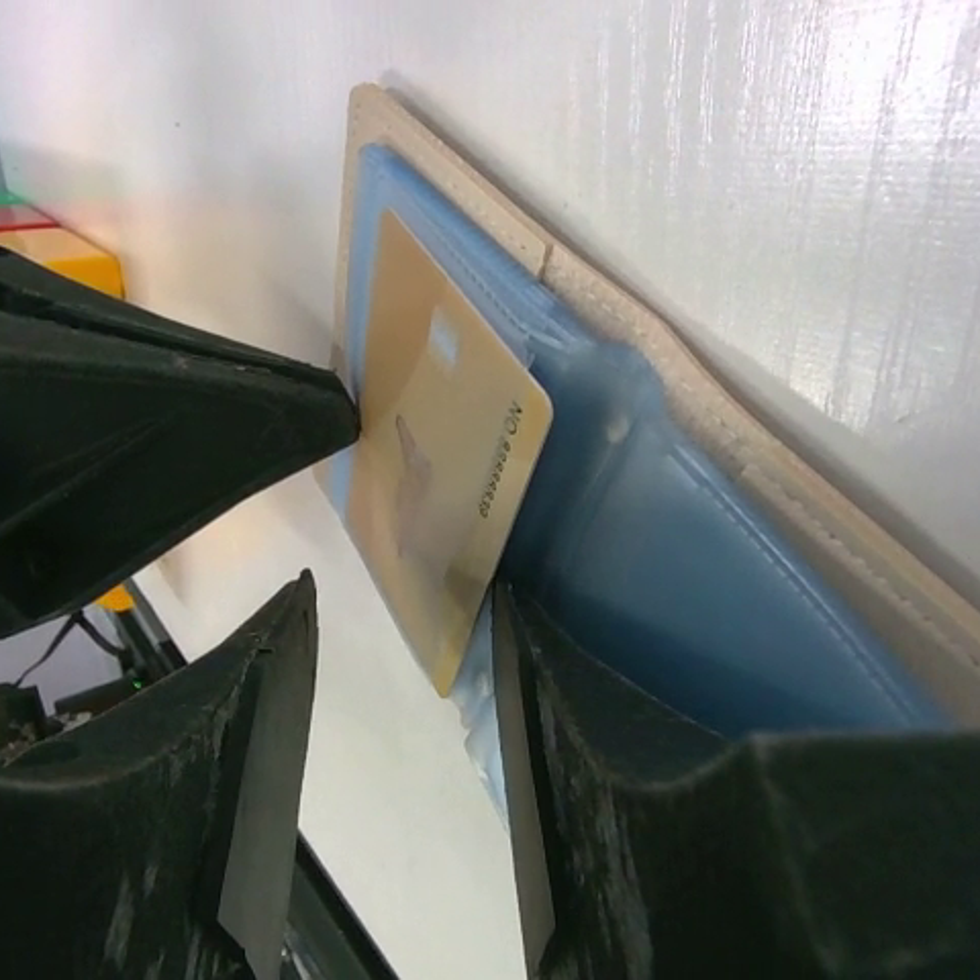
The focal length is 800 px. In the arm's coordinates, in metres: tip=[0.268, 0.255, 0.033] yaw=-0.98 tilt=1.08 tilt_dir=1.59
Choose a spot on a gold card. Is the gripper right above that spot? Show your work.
Gold card: pixel (456, 409)
Going straight down, the gripper lands at: (447, 586)
Error right in the picture: about 0.006 m
Error up in the picture: about 0.037 m
Picture right, in the arm's axes = (cos(yaw), sin(yaw)) = (cos(-0.98), sin(-0.98)) = (0.557, -0.830)
Picture up, in the arm's axes = (-sin(yaw), cos(yaw)) = (0.830, 0.557)
Move = error right * picture right + error up * picture up = 0.006 * (0.557, -0.830) + 0.037 * (0.830, 0.557) = (0.034, 0.016) m
Target = tip + move = (0.268, 0.255) + (0.034, 0.016) = (0.302, 0.271) m
Distance to move = sqrt(0.034^2 + 0.016^2) = 0.038 m
Lined up (within 0.02 m)? 0.038 >= 0.02, so no
